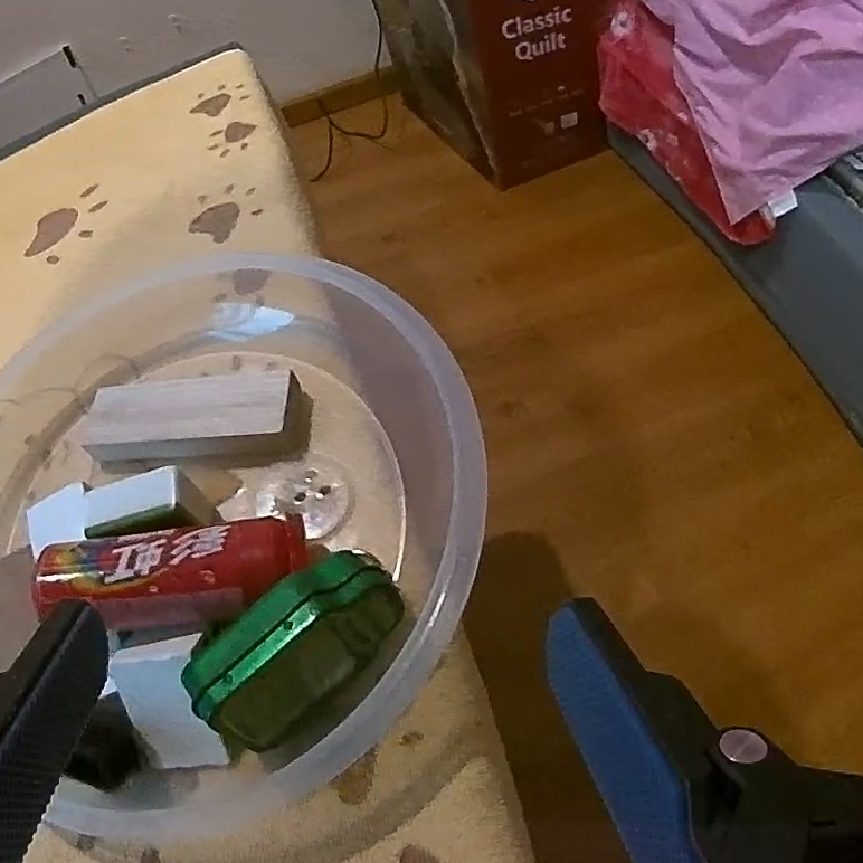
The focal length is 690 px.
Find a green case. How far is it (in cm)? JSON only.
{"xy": [249, 681], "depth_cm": 17.4}
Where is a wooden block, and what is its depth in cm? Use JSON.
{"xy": [230, 414], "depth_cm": 26.2}
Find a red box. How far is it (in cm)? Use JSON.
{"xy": [485, 0], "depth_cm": 105.0}
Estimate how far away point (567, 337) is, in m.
1.119
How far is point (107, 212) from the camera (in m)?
0.394
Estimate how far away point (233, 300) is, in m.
0.306
